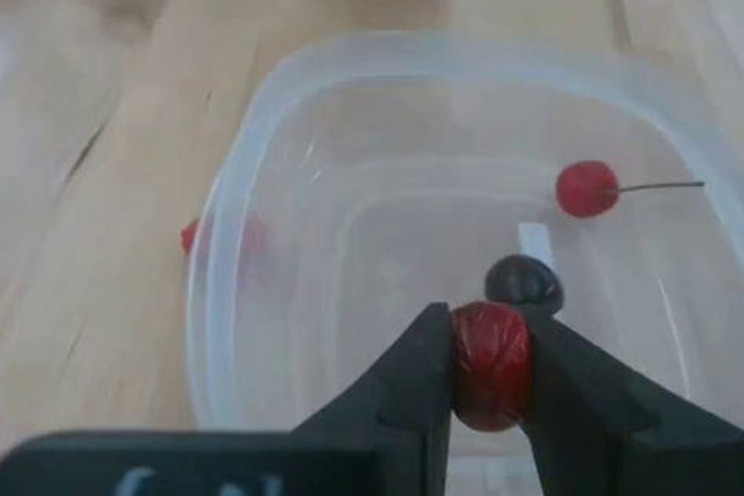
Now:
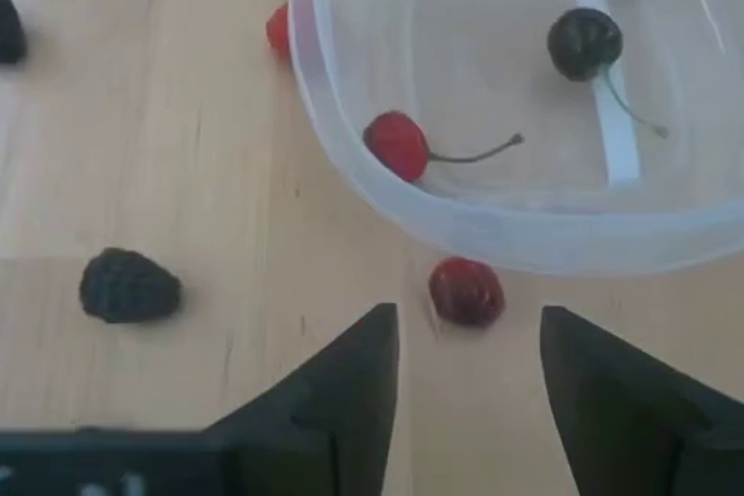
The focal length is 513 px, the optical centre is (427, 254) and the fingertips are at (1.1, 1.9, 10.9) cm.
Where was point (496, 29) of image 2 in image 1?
[434, 259]
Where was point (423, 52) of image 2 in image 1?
[349, 275]
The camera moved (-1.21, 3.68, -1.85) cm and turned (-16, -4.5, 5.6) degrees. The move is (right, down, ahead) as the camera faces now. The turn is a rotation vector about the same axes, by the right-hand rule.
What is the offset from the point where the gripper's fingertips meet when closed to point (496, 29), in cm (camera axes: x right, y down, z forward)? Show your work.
In image 1: (434, 259)
Lens distortion: small
Corrected for the turn = (434, 259) rotated by (16, 4.5, -5.6) degrees = (469, 109)
Shift in y = 109 − 29 = 80 px
Pixels from centre = 109 − 254 = -145 px
Depth = (focal length × move down − pixels from centre × move ahead) / shift = (513 × 3.68 − (-145) × (-1.85)) / 80 = (1887.84 − 268.25) / 80 = 1619.59 / 80 = 20.2 cm
Right of the camera = (x − centre x) × depth / focal length = (496 − 427) × 20.2 / 513 = 2.7 cm
Down from the camera = (y − centre y) × depth / focal length = (29 − 254) × 20.2 / 513 = -8.9 cm
Offset = (right, down, depth) − fingertips = (2.7, -8.9, 20.2) − (1.1, 1.9, 10.9) = (1.6, -10.8, 9.3) cm
Between the fingers? no
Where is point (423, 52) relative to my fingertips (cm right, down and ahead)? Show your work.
In image 1: (349, 275)
Lens distortion: small
Corrected for the turn = (349, 275) rotated by (16, 4.5, -5.6) degrees = (384, 136)
Shift in y = 136 − 52 = 84 px
Pixels from centre = 136 − 254 = -118 px
Depth = (focal length × move down − pixels from centre × move ahead) / shift = (513 × 3.68 − (-118) × (-1.85)) / 84 = (1887.84 − 218.3) / 84 = 1669.54 / 84 = 19.9 cm
Right of the camera = (x − centre x) × depth / focal length = (423 − 427) × 19.9 / 513 = -0.2 cm
Down from the camera = (y − centre y) × depth / focal length = (52 − 254) × 19.9 / 513 = -7.8 cm
Offset = (right, down, depth) − fingertips = (-0.2, -7.8, 19.9) − (1.1, 1.9, 10.9) = (-1.3, -9.7, 9.0) cm
Between the fingers? no
